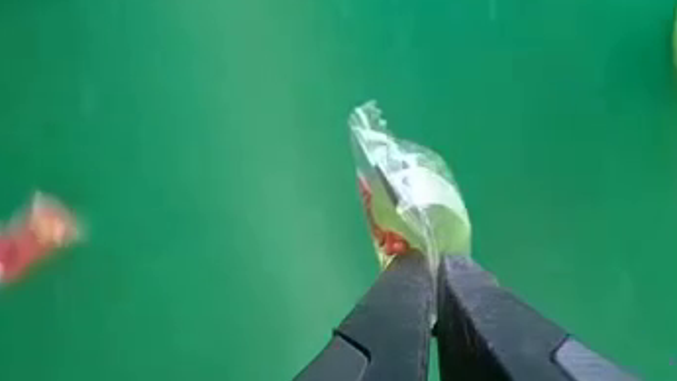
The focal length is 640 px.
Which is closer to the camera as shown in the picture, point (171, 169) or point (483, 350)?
point (483, 350)

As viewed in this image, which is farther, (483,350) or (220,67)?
(220,67)

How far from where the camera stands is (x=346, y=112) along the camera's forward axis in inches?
15.44

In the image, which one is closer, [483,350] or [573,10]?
[483,350]

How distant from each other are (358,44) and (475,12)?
0.075m

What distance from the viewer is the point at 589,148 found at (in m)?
0.377

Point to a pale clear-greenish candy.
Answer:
[407,197]

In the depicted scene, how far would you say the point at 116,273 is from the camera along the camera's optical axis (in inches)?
15.77

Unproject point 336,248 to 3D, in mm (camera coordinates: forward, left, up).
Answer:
(389, 0, -35)

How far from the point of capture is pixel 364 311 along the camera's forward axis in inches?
3.21

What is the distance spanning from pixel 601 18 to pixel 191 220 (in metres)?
0.281

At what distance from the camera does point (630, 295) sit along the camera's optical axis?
37.2cm

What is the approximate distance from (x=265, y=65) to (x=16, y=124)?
0.527 feet

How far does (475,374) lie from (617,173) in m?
0.336

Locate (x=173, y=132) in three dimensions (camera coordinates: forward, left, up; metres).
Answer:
(0.401, 0.101, 0.036)

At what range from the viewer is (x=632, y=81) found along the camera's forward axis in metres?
0.376

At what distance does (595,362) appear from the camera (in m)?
0.067

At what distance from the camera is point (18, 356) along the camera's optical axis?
40.4cm
